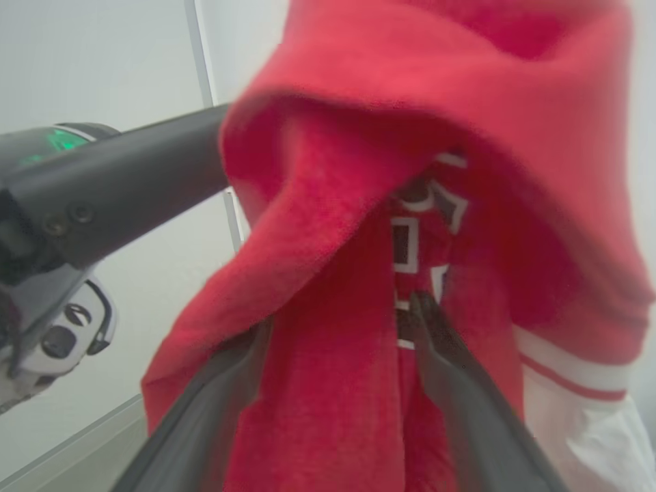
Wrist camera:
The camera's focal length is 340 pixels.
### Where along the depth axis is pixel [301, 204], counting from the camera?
7.1 cm

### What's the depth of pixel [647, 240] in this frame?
44.1 cm

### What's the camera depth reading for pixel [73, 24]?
61.1 cm

